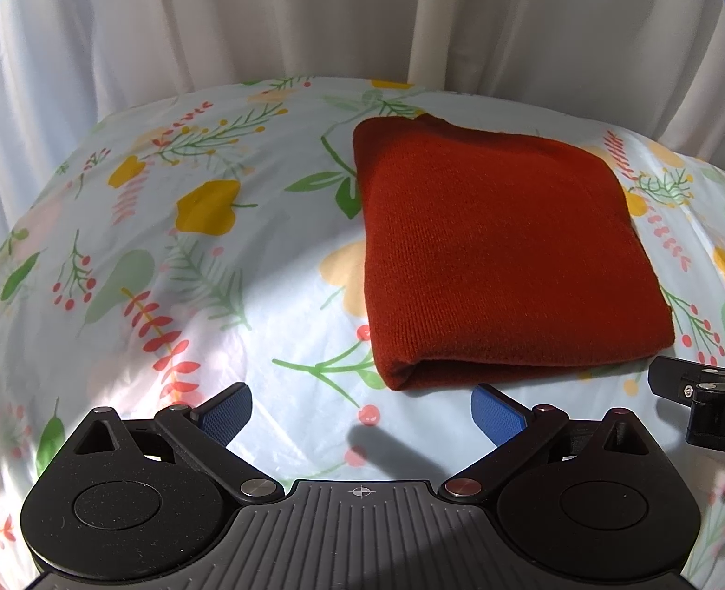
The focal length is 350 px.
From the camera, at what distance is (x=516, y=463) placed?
0.067 meters

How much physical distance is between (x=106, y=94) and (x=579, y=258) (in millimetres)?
770

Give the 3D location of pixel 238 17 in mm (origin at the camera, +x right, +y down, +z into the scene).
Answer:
(-186, -419, 372)

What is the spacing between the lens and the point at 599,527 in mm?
40

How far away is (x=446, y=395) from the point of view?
0.658 ft

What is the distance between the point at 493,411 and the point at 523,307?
0.081 metres

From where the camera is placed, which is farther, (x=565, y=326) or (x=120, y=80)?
(x=120, y=80)

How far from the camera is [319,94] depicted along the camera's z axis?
415 millimetres

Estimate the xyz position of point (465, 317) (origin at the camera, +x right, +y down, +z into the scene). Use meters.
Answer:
(0.052, 0.011, 0.171)

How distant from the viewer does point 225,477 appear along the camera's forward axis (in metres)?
0.063

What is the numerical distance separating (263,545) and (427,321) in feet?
0.452

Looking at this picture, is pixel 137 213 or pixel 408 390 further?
pixel 137 213

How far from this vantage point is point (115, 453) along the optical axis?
0.198ft

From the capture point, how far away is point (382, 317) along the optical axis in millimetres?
182

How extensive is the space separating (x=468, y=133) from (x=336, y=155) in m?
0.135

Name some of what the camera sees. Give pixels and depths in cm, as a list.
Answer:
- rust-red knit garment (494, 256): 19.1 cm
- floral sheet (183, 293): 24.9 cm

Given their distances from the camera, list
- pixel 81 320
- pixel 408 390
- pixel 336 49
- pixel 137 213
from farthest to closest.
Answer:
1. pixel 336 49
2. pixel 137 213
3. pixel 81 320
4. pixel 408 390

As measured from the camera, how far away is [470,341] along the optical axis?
0.167 metres
